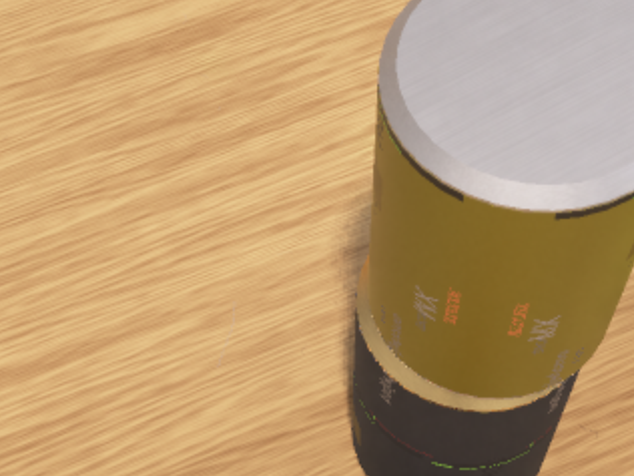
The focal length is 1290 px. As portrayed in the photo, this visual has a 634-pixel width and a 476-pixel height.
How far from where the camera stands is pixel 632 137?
292 mm

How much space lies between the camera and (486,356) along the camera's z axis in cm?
35.1

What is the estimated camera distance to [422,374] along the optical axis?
0.38 m

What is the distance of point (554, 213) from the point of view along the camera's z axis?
0.945 ft

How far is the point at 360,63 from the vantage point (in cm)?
58.4

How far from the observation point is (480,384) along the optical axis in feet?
1.20

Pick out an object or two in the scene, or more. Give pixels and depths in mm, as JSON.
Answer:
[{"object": "can", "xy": [518, 167], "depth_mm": 288}]

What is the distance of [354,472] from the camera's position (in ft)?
1.58
